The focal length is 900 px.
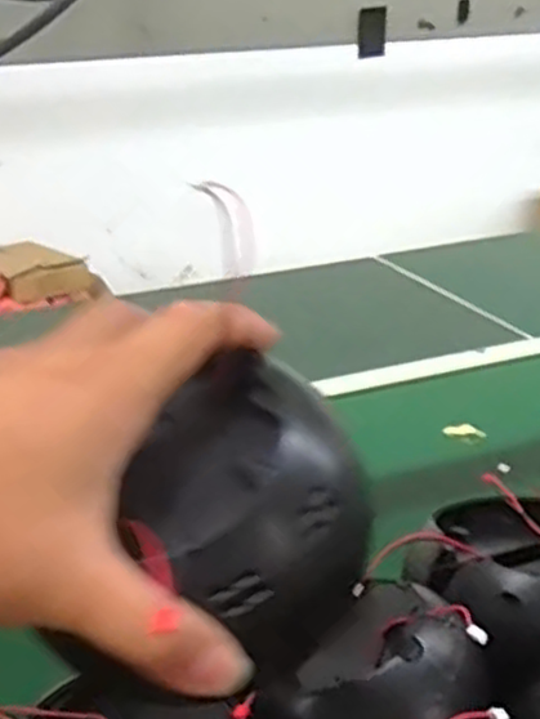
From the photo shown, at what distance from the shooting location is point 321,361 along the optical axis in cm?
153.5

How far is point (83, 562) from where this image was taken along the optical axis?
0.246m

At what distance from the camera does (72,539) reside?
0.813ft

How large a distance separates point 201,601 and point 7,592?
0.194 feet

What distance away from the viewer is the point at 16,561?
24.0 cm

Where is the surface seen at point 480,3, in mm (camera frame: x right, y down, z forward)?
(110, -190, 504)

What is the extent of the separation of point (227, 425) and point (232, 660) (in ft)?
0.284

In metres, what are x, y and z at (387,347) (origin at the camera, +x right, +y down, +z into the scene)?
(0.191, -0.019, 1.531)

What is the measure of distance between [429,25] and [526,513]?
0.306m

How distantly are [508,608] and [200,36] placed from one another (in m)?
0.341

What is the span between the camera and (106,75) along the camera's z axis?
8.578 ft

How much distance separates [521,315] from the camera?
1.731m

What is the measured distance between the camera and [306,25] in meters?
0.460

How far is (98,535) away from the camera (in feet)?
0.830

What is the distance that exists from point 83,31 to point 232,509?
250 millimetres

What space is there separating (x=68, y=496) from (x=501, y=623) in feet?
1.067

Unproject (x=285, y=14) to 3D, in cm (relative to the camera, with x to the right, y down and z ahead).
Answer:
(0.7, -16.9, 45.3)

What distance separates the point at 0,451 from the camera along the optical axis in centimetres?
25.0
